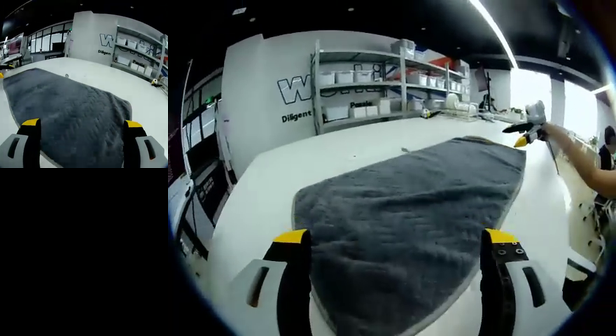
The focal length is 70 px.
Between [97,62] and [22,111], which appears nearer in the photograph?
[22,111]

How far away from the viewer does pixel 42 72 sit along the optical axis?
0.433 m

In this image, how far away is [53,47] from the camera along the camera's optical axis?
3.507m

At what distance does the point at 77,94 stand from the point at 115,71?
0.656 m

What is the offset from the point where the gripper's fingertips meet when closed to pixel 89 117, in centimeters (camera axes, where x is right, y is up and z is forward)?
(1.1, -3.2, 6.6)

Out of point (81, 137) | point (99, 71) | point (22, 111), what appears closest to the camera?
point (81, 137)

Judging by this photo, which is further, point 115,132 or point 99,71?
point 99,71

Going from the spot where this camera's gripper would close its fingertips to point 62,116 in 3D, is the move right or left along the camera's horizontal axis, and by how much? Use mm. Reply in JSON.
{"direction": "left", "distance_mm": 64}

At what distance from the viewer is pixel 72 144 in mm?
117

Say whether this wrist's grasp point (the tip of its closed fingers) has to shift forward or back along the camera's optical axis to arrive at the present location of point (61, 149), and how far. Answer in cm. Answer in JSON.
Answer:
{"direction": "back", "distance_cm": 2.4}

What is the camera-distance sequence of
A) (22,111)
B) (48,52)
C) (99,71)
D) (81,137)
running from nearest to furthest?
(81,137) → (22,111) → (99,71) → (48,52)

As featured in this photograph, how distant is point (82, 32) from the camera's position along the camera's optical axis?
2.284 metres

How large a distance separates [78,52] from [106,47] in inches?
41.58

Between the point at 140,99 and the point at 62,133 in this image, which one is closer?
the point at 62,133

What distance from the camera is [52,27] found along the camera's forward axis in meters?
3.209

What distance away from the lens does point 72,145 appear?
0.114 m

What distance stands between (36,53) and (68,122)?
9.146ft

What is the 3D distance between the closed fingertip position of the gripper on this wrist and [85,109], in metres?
0.091

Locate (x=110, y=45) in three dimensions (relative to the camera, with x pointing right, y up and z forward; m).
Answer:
(0.923, 1.341, 2.200)

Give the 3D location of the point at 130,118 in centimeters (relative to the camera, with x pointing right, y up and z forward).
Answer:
(15.4, -11.0, 18.6)

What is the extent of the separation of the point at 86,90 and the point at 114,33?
264.4 cm

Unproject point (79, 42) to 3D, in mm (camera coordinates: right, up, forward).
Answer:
(-147, 1562, 2471)

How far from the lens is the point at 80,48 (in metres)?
2.565

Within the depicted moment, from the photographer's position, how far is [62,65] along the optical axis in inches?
26.71

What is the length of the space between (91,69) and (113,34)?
2.277 m

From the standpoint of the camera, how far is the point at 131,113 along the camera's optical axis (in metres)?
0.205

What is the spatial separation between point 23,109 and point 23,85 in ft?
0.537
